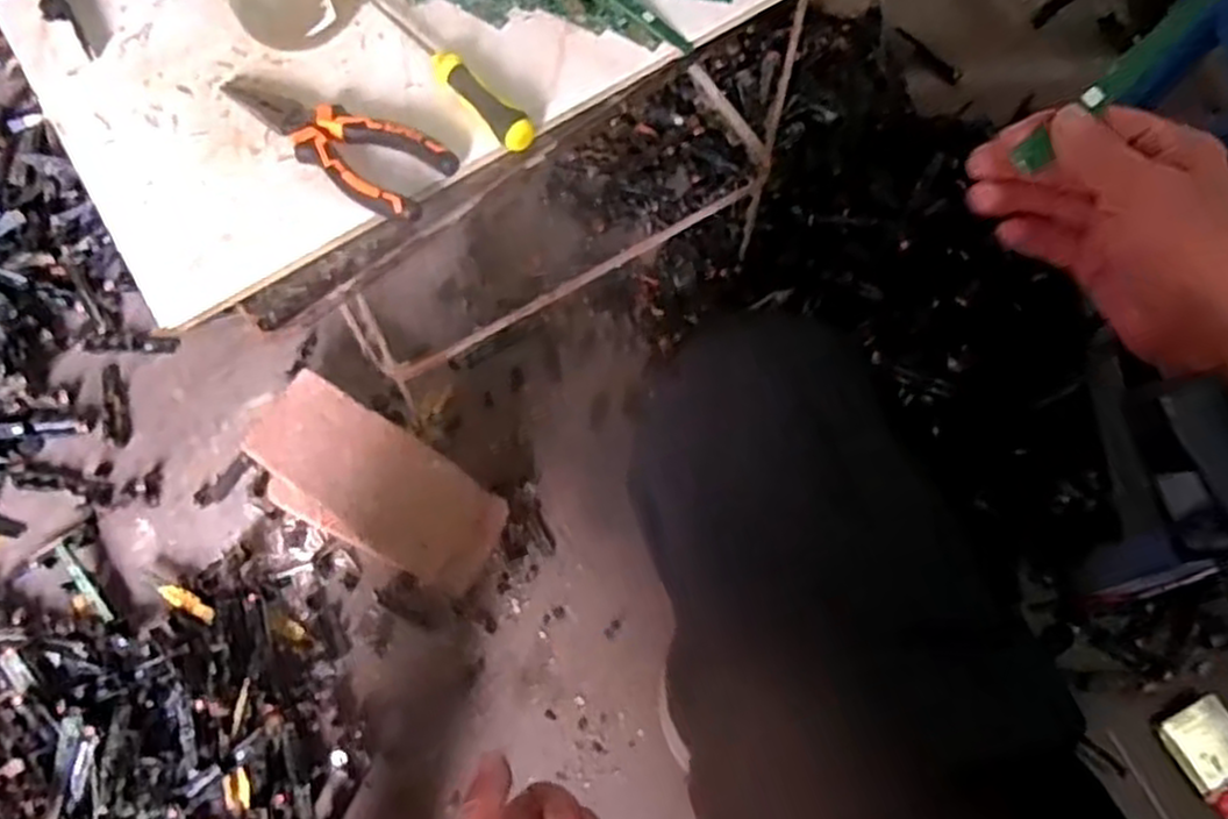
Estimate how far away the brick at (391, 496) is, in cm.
85.1
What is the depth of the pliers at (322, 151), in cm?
50.9
